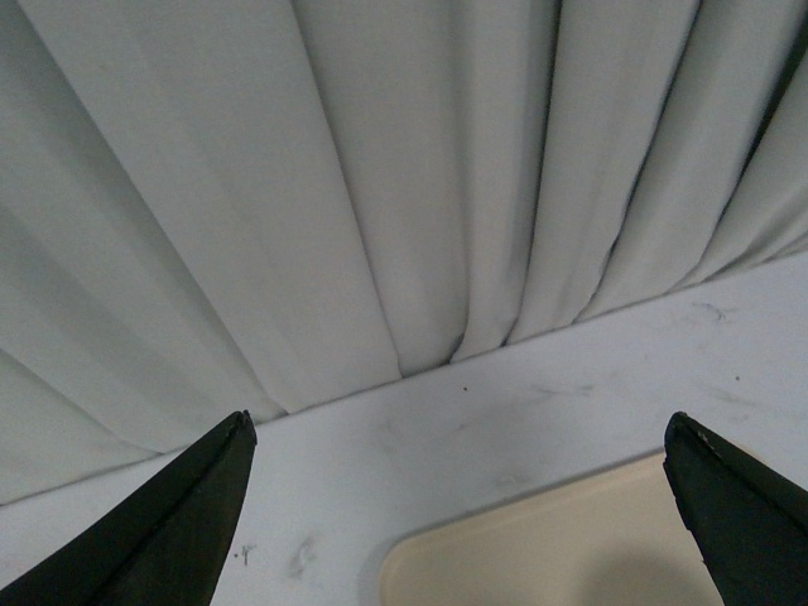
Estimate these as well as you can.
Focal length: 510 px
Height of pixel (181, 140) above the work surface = 0.296 m.
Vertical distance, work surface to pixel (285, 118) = 0.293 m.
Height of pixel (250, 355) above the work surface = 0.125 m.
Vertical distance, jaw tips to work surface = 0.305 m.
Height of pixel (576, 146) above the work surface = 0.232 m.
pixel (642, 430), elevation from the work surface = 0.000 m.
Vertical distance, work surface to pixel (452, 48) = 0.303 m.
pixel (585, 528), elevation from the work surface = 0.000 m.
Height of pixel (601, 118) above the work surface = 0.248 m.
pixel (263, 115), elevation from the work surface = 0.297 m.
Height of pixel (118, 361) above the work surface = 0.159 m.
